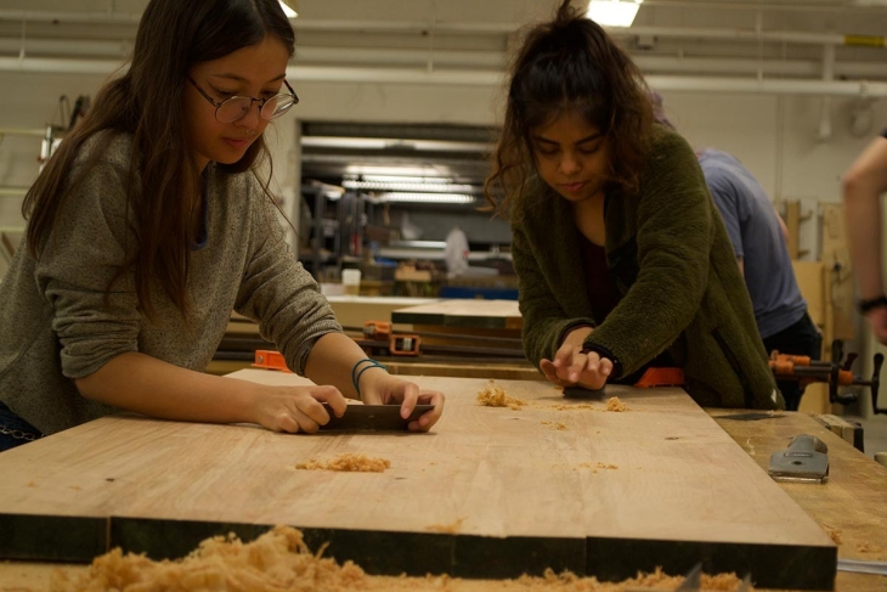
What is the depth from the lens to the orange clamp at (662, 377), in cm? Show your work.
Edge pixels: (633, 384), (684, 381)
True size across the view ≈ 12.1 cm
Size in pixels = √((684 - 633)² + (384 - 381)²) = 51 px
Focal length ≈ 910 px
Distance = focal length · true size / size in pixels = 910 · 12.1 / 51 = 215.9 cm
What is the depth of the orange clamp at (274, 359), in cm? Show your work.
Edge pixels: (252, 364), (291, 371)
True size across the view ≈ 9.5 cm
Size in pixels = √((291 - 252)² + (371 - 364)²) = 40 px
Distance = focal length · true size / size in pixels = 910 · 9.5 / 40 = 216.1 cm
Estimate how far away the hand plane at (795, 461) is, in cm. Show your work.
Edge pixels: (770, 458), (828, 458)
True size across the view ≈ 9.1 cm
Size in pixels = 828 - 770 = 58 px
Distance = focal length · true size / size in pixels = 910 · 9.1 / 58 = 142.8 cm
